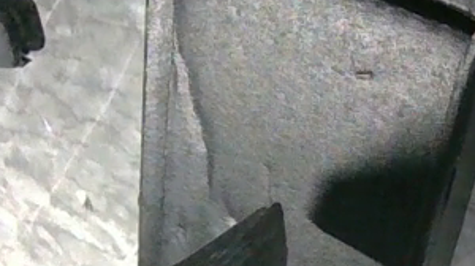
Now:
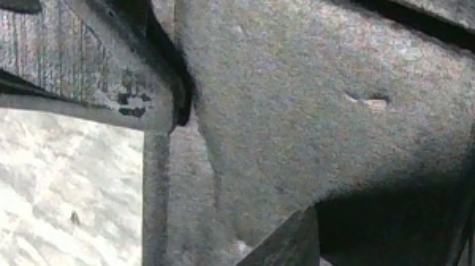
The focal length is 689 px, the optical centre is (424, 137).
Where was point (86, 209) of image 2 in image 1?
[98, 195]
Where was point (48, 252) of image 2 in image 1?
[65, 240]
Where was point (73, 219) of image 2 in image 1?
[87, 205]
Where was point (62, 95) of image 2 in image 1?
moved
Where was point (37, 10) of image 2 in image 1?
moved
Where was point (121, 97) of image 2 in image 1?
moved
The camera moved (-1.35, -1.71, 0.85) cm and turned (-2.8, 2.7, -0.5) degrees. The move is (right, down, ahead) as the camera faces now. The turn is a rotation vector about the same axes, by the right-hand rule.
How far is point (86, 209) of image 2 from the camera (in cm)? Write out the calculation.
Match in image 1: (98, 195)
Lens distortion: small
Corrected for the turn = (98, 195) rotated by (2.8, -2.7, 0.5) degrees = (58, 159)
Shift in y = 159 - 209 = -50 px
Pixels from centre = 159 - 137 = 22 px
Depth = (focal length * move down - pixels from centre * move ahead) / shift = (689 * (-1.71) - 22 * 0.85) / (-50) = (-1178.19 - 18.7) / (-50) = -1196.89 / (-50) = 23.9 cm
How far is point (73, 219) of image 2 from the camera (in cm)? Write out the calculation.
Match in image 1: (87, 205)
Lens distortion: small
Corrected for the turn = (87, 205) rotated by (2.8, -2.7, 0.5) degrees = (47, 169)
Shift in y = 169 - 219 = -50 px
Pixels from centre = 169 - 137 = 32 px
Depth = (focal length * move down - pixels from centre * move ahead) / shift = (689 * (-1.71) - 32 * 0.85) / (-50) = (-1178.19 - 27.2) / (-50) = -1205.39 / (-50) = 24.1 cm
